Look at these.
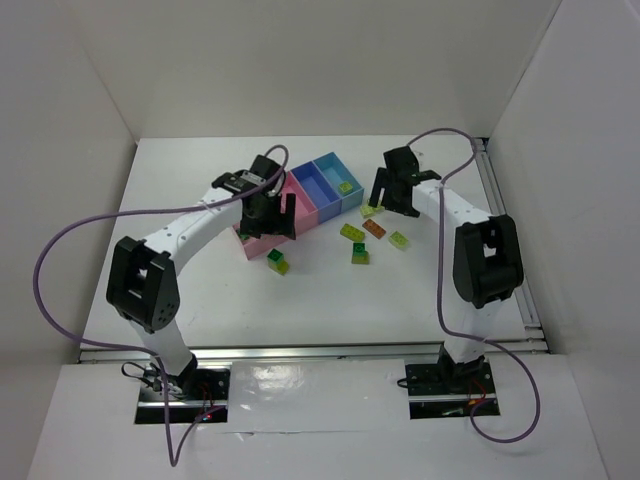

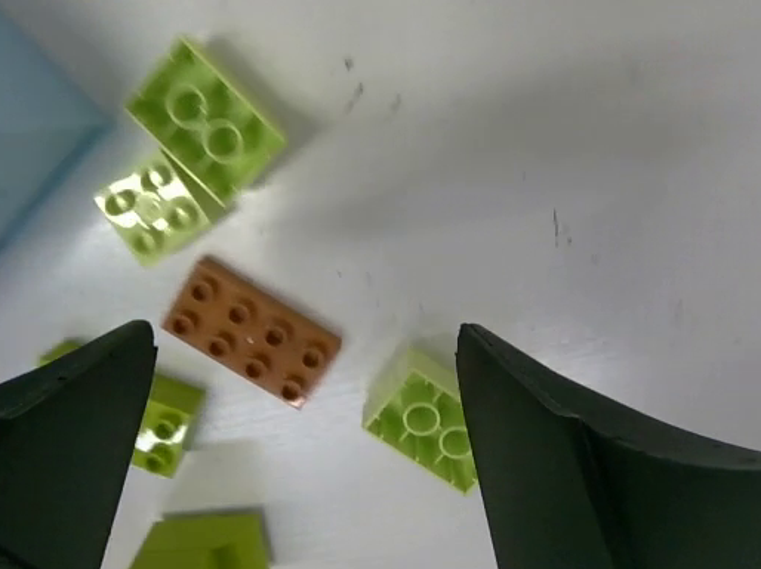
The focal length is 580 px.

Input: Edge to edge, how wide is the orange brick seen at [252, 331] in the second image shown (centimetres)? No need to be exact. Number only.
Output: 3
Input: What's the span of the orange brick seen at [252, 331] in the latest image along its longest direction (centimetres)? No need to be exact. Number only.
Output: 6
